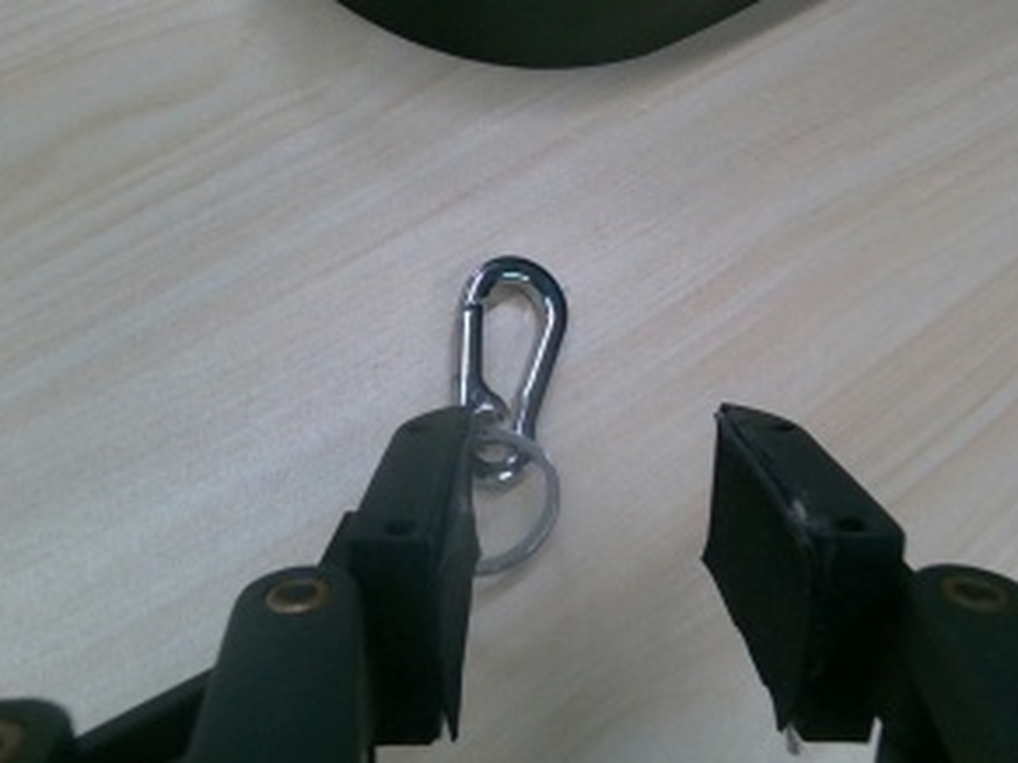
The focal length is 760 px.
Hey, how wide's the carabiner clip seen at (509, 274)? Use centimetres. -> 2 centimetres.
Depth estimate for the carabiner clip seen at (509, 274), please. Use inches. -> 6 inches.
